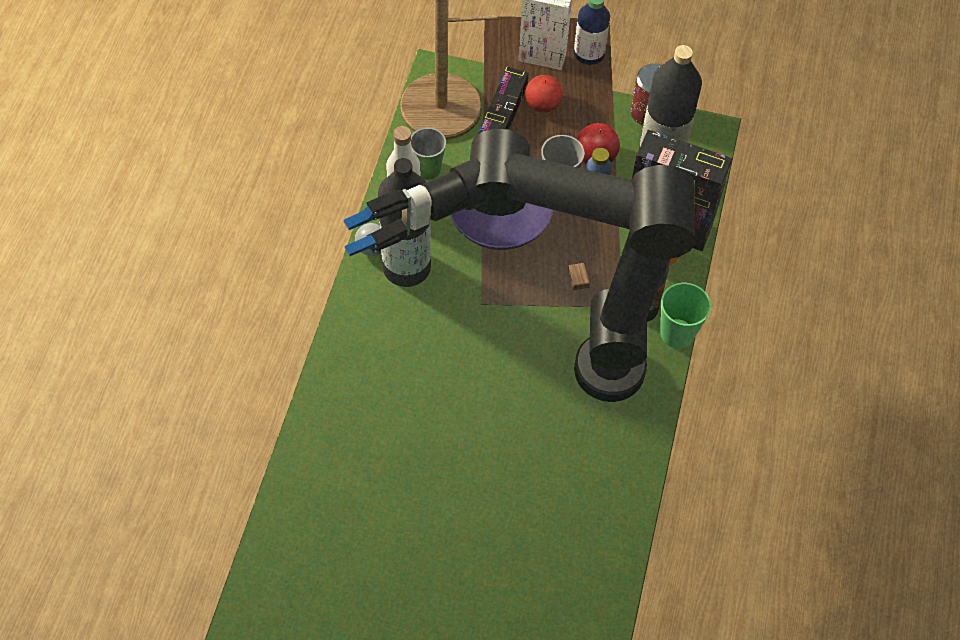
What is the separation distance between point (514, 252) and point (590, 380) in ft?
1.017

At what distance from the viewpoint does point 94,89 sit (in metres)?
3.939

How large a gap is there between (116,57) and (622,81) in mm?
1380

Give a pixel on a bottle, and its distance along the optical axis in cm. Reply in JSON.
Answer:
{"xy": [592, 32], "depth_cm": 283.4}

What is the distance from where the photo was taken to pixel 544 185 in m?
2.234

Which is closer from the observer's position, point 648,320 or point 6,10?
point 648,320

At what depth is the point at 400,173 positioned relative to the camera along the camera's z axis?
2397 mm

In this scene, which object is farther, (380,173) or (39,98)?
(39,98)

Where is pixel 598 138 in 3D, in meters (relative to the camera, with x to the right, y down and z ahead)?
(0.221, -0.338, 2.734)

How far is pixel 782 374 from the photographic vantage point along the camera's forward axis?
3556 millimetres

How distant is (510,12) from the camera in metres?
4.111

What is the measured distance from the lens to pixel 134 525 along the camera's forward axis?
332.1cm

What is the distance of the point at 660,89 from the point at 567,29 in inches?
12.80

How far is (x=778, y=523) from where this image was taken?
336.2 cm

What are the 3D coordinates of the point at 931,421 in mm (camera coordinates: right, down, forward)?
(1078, 242, 3502)

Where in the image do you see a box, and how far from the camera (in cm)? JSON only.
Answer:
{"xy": [506, 100], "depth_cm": 281.7}

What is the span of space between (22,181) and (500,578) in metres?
2.013

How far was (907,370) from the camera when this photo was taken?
3.570 meters

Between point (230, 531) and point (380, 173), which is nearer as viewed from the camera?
point (380, 173)
